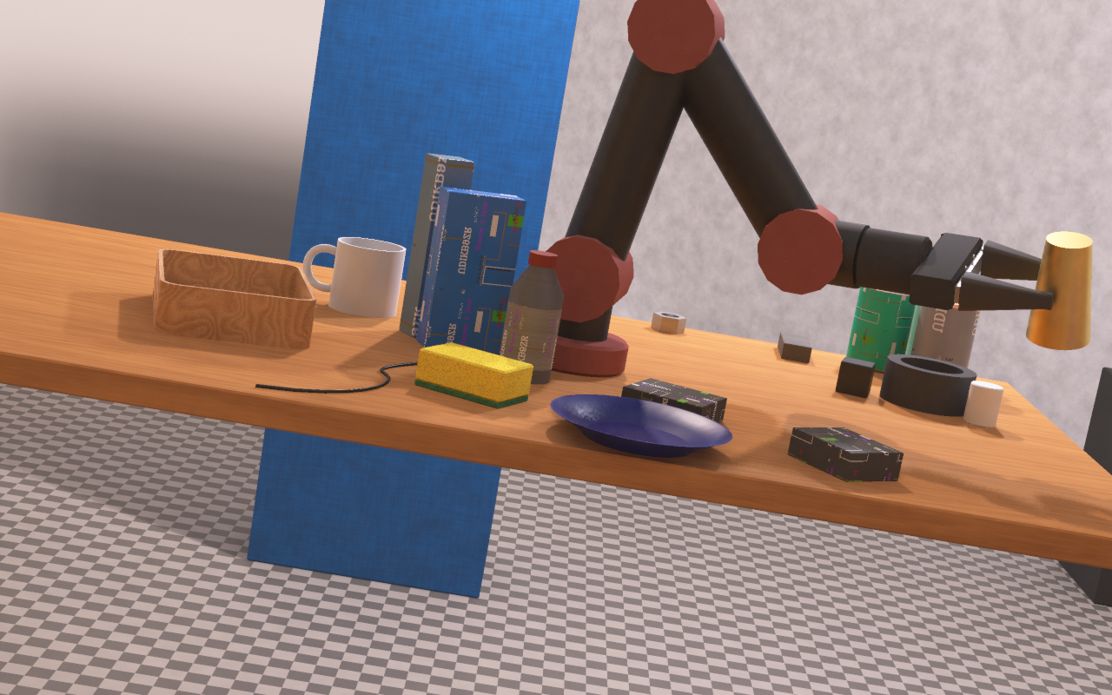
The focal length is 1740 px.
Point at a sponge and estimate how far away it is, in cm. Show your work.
Position in the image: (473, 375)
Edges: (418, 360), (528, 390)
Size in pixels = sqrt((528 - 418)**2 + (390 - 360)**2) = 114 px
Physical size ~ 11.4 cm
Depth = focal length * physical size / size in pixels = 1740 * 11.4 / 114 = 174.0 cm
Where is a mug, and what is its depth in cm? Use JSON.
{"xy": [361, 276], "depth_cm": 203.8}
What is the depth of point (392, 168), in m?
3.334
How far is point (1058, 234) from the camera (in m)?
1.851
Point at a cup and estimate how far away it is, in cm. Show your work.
Position in the image: (1068, 290)
Edges: (1057, 349), (1063, 232)
Size in pixels = sqrt((1063 - 1057)**2 + (349 - 232)**2) = 117 px
Physical size ~ 12.4 cm
Depth = focal length * physical size / size in pixels = 1740 * 12.4 / 117 = 184.4 cm
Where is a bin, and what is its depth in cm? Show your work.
Position in the image: (232, 307)
Edges: (153, 289), (314, 309)
Size in pixels = sqrt((314 - 153)**2 + (309 - 289)**2) = 162 px
Physical size ~ 16.5 cm
Depth = focal length * physical size / size in pixels = 1740 * 16.5 / 162 = 177.2 cm
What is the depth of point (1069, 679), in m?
3.622
